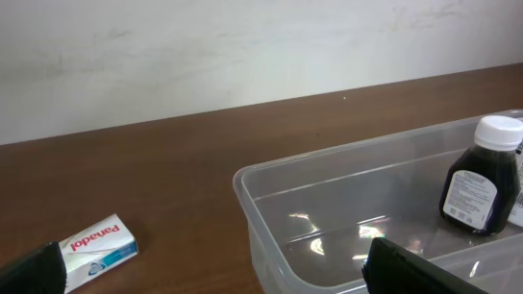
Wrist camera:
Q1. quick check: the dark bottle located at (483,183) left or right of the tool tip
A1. right

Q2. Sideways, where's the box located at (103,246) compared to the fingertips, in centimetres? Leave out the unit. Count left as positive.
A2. +11

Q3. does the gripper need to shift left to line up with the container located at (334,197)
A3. nope

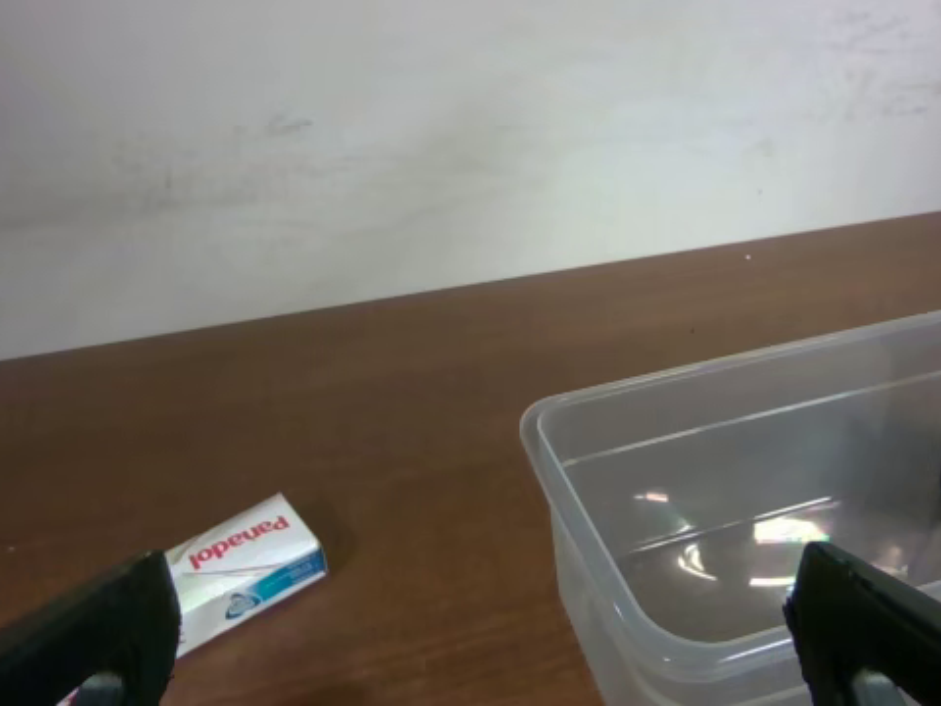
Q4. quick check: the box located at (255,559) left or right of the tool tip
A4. left

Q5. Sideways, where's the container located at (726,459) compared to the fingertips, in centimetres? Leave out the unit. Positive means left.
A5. -11

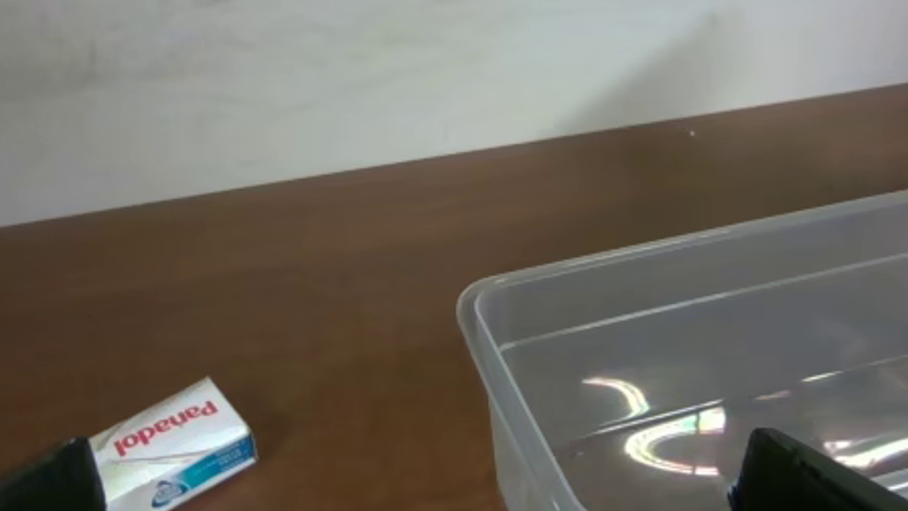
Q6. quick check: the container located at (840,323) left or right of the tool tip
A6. right

